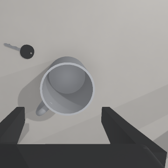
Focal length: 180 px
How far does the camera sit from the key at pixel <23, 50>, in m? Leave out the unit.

0.35

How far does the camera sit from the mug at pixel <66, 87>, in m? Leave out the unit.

0.37

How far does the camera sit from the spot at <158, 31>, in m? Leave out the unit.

0.37

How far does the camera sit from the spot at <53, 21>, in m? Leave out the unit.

0.34

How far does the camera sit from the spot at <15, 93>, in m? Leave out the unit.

0.37

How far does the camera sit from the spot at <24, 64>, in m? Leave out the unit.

0.36

